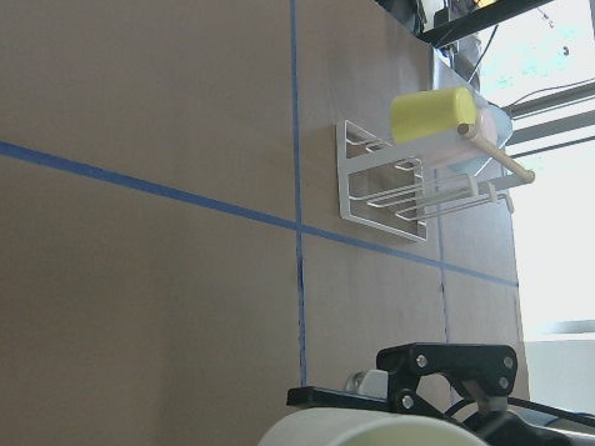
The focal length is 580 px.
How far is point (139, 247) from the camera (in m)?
0.503
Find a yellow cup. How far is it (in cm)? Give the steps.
Pixel: (431, 111)
Edge pixels: (391, 122), (473, 100)
Size in the image = √((473 − 391)² + (122 − 100)²) = 85 px
Real size ≈ 9.7 cm
Distance = focal length × real size ÷ size in the image = 580 × 9.7 ÷ 85 = 66.2 cm
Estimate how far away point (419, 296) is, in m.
0.898
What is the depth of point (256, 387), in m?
0.592
